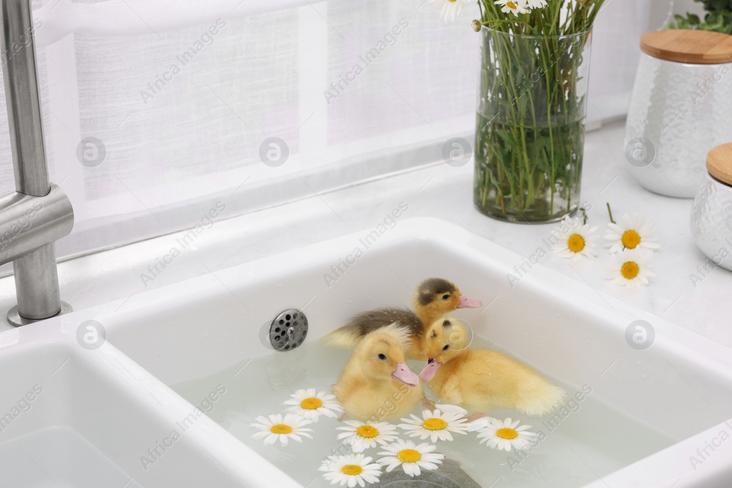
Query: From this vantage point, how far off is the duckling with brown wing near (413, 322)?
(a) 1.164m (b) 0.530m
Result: a
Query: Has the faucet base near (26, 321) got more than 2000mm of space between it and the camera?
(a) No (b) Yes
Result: a
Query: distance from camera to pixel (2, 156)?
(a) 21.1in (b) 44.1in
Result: b
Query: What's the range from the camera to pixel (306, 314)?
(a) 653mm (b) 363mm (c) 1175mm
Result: c
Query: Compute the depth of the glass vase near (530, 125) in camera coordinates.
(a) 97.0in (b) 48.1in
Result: b
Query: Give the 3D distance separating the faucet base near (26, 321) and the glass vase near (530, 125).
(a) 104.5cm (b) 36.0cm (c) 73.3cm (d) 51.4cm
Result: d
